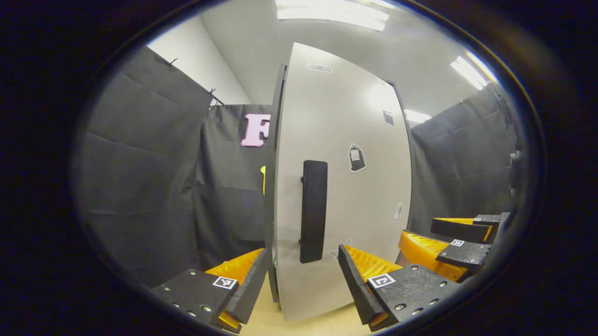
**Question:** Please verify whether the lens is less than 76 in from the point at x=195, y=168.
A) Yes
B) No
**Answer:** A) Yes

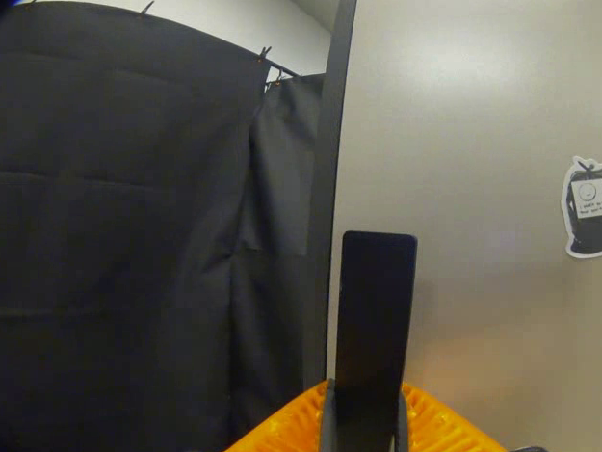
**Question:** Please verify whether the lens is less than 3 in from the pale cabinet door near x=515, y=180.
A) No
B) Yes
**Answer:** A) No

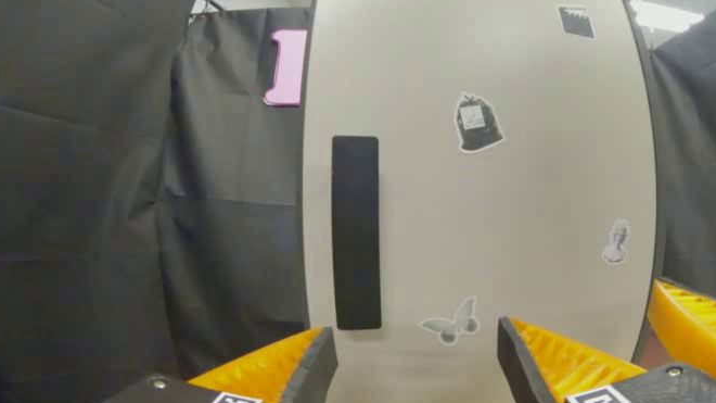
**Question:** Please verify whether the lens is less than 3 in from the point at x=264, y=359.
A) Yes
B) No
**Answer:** B) No

